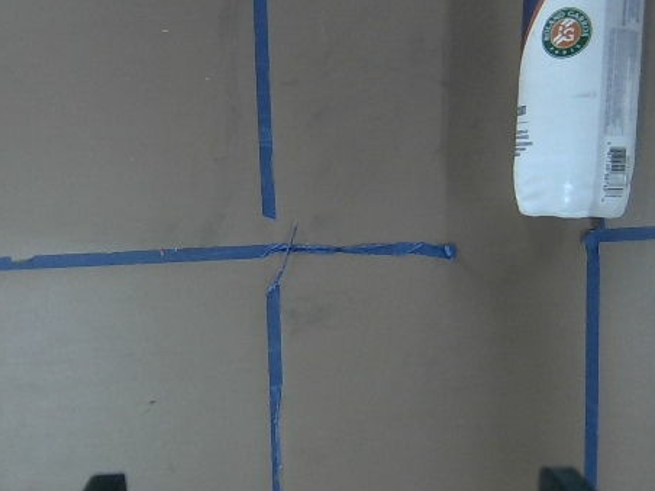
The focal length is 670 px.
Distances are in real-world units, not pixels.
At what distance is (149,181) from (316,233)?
0.414ft

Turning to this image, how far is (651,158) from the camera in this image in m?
0.509

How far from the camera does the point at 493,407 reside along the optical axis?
0.514m

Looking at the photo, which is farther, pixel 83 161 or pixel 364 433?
pixel 364 433

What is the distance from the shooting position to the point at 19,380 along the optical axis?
480mm

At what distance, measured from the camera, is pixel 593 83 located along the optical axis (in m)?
0.428

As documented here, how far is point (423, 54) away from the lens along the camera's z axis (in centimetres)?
48.6

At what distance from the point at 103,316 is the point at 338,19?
27.3 centimetres

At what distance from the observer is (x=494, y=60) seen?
49.2cm

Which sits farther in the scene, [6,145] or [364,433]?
[364,433]

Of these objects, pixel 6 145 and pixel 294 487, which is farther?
pixel 294 487

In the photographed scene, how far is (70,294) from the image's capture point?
47.8cm

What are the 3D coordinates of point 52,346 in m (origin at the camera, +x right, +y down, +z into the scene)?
(-0.201, 0.075, 0.480)

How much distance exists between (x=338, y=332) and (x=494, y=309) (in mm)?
117

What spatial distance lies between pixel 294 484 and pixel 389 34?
13.31 inches

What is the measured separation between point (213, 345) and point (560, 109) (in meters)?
0.285

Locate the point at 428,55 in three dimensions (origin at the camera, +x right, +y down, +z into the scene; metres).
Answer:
(0.072, -0.136, 0.487)

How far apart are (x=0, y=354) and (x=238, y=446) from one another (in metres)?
0.188

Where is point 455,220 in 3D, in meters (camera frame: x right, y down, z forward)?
(0.093, -0.018, 0.499)

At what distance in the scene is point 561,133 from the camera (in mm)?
435

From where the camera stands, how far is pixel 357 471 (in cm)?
50.9
